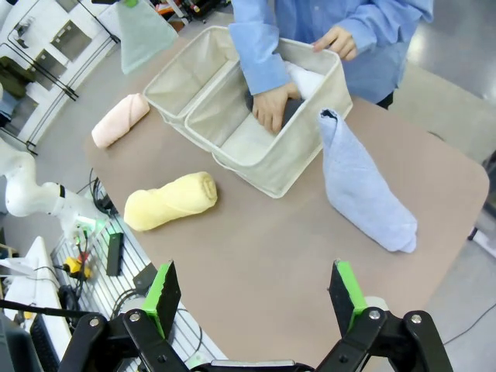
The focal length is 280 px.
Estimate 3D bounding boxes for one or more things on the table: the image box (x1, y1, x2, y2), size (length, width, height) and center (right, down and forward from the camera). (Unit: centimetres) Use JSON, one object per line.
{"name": "blue rolled towel", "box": [319, 109, 418, 253], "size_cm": [20.6, 7.9, 18.3], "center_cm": [18.2, 1.5, 40.2]}
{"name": "yellow rolled towel", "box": [124, 172, 217, 232], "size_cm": [22.8, 7.6, 7.9], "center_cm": [-17.2, 4.4, 61.6]}

